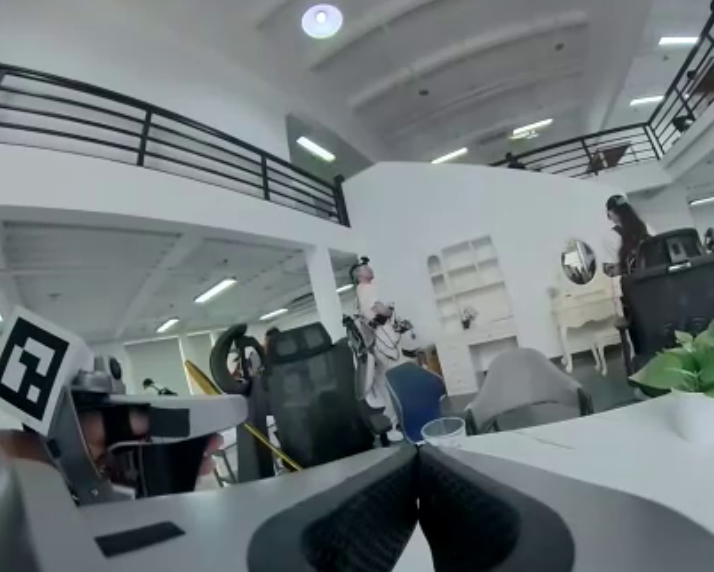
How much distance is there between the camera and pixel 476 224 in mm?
3159

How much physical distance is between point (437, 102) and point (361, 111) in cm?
174.3

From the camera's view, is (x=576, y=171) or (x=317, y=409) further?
(x=576, y=171)

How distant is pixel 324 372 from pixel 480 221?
280.0 centimetres

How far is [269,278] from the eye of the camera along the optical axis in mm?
5082

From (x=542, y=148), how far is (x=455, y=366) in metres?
4.24

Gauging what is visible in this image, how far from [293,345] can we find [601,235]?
136.89 inches

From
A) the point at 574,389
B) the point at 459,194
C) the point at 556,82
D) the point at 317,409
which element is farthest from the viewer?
the point at 556,82

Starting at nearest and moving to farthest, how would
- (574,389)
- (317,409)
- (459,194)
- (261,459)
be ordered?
(261,459) < (574,389) < (317,409) < (459,194)

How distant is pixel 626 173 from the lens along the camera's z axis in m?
2.94

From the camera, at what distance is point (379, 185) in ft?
13.34

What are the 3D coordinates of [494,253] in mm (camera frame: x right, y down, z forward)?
(1667, -441, 3003)

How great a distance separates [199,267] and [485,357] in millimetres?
4228

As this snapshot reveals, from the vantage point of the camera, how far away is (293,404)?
127.9cm

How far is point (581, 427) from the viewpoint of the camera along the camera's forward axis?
0.36 meters

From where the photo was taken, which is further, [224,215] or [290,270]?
[290,270]

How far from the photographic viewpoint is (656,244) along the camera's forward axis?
0.68m

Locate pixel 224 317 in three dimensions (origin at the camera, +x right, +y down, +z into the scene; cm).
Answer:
(-337.4, 72.4, 674.3)

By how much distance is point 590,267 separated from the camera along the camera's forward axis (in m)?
2.38

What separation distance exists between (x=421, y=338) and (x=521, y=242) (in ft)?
5.89

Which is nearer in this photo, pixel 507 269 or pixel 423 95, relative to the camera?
pixel 507 269

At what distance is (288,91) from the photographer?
411.0 centimetres

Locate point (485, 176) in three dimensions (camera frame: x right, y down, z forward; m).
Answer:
(1.624, -1.493, 3.165)
